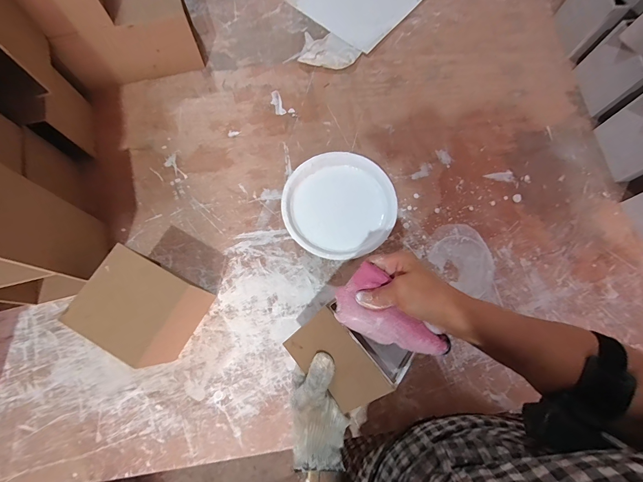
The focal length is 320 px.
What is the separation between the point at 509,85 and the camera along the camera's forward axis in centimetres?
63.2

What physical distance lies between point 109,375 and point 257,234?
29.4cm

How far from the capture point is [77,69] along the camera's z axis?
530 mm

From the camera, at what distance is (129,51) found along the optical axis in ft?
1.757

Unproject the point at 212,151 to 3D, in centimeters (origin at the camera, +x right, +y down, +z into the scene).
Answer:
(-19.5, -16.0, 56.3)

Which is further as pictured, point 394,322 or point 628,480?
point 394,322

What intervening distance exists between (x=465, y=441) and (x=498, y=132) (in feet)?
1.719

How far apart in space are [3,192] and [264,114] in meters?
0.391

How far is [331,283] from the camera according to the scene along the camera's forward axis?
1.633 ft

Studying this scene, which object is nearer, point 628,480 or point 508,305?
point 628,480

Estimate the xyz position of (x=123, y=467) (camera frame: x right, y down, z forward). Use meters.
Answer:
(-0.264, 0.302, 0.419)

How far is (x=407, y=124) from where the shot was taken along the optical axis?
587 millimetres

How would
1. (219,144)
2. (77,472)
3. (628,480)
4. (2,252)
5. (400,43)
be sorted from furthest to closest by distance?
(400,43), (219,144), (77,472), (2,252), (628,480)

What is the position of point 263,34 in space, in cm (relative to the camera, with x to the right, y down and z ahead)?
(-11.8, -41.7, 63.7)

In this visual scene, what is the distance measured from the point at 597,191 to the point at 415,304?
49.8 centimetres

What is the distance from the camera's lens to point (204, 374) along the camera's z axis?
457mm

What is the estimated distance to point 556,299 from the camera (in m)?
0.498

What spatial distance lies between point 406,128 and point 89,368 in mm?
645

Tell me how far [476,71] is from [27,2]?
0.743 m

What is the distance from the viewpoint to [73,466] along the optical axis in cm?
41.8

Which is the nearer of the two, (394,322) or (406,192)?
(394,322)

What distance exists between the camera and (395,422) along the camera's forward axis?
17.52 inches

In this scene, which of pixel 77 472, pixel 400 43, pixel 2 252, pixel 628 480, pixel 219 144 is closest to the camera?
pixel 628 480
